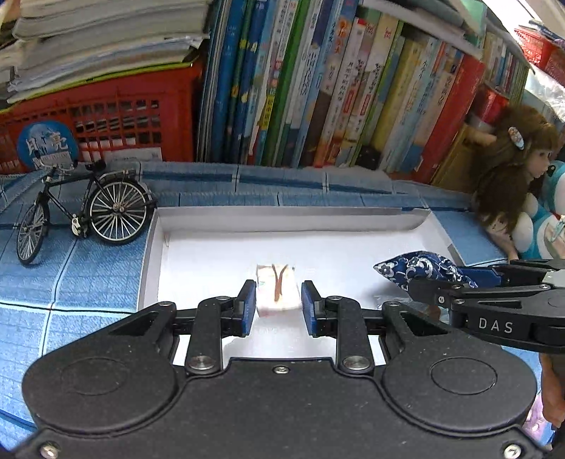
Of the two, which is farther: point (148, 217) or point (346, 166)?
point (346, 166)

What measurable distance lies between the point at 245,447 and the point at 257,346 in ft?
0.50

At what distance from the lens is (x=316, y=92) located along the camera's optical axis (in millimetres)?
280

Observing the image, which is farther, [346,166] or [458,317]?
[346,166]

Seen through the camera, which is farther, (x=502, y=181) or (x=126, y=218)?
(x=502, y=181)

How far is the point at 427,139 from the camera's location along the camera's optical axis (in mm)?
358

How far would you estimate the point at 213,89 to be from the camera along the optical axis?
233 mm

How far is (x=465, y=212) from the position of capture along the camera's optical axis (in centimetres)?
36.0

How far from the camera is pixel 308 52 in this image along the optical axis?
238 mm

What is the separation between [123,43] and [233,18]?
9.9cm

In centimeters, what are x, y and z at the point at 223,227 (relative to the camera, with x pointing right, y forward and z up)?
(-5.2, 23.6, -0.5)

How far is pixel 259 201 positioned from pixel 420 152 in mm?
282

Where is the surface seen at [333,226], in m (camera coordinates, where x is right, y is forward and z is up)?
(0.053, 0.266, -0.004)

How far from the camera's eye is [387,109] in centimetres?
32.7

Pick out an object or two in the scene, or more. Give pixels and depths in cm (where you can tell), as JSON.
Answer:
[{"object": "shallow white box", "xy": [282, 217], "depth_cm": 24.4}, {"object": "model bicycle", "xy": [84, 211], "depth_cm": 20.7}, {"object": "small white soft packet", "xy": [277, 286]}, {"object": "blue-white plush", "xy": [544, 226]}, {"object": "pouch", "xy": [420, 265], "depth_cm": 19.9}, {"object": "long-haired doll", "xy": [511, 176]}]

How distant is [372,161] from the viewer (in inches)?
15.24

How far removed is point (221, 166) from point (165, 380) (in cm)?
24.5

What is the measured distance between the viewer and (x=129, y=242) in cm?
21.8
